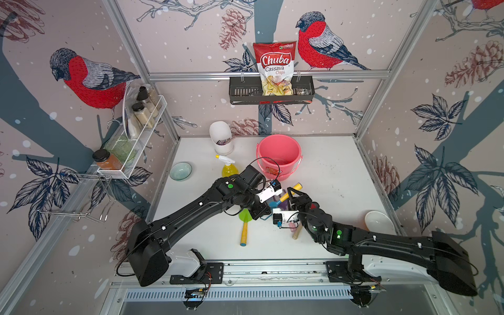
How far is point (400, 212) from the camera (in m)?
0.927
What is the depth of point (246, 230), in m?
0.843
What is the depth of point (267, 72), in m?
0.833
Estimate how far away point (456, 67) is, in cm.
65.3
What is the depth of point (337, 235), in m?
0.581
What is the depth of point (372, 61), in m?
0.925
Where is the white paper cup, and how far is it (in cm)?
(219, 130), 108.1 cm
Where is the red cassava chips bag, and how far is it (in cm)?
(276, 68), 83.5 cm
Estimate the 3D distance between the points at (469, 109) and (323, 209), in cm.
62.3
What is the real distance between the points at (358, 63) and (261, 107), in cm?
54.5
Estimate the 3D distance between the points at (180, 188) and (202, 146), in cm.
31.2
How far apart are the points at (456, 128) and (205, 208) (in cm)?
87.1
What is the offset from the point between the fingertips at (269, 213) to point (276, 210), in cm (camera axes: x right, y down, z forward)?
2.0, -2.8, -6.3
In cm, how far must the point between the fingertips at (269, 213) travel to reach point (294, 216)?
10.2
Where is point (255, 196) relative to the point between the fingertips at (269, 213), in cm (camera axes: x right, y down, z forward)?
-5.5, -8.5, -8.6
